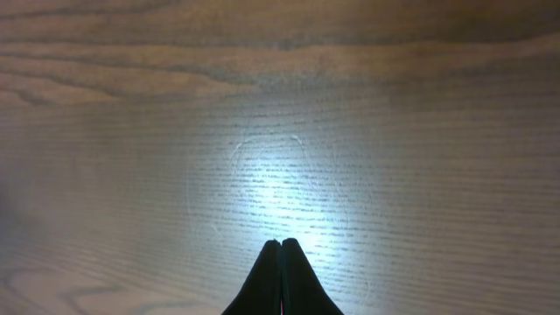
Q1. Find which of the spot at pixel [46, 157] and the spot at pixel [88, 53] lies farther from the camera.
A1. the spot at pixel [46, 157]

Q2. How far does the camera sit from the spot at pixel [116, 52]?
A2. 18.1 centimetres

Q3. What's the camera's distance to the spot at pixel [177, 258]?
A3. 23.4 centimetres

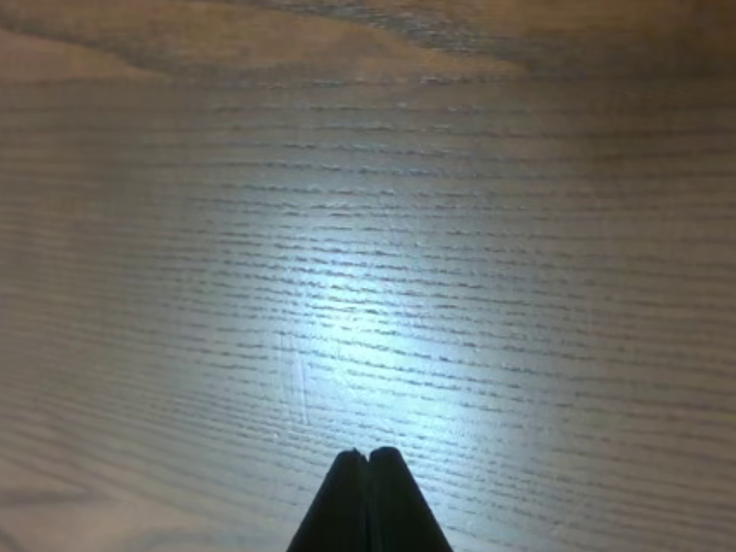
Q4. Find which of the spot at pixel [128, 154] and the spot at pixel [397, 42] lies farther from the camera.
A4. the spot at pixel [128, 154]

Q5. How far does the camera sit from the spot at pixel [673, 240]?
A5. 14.0 centimetres

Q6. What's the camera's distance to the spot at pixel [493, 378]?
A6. 16.9 centimetres

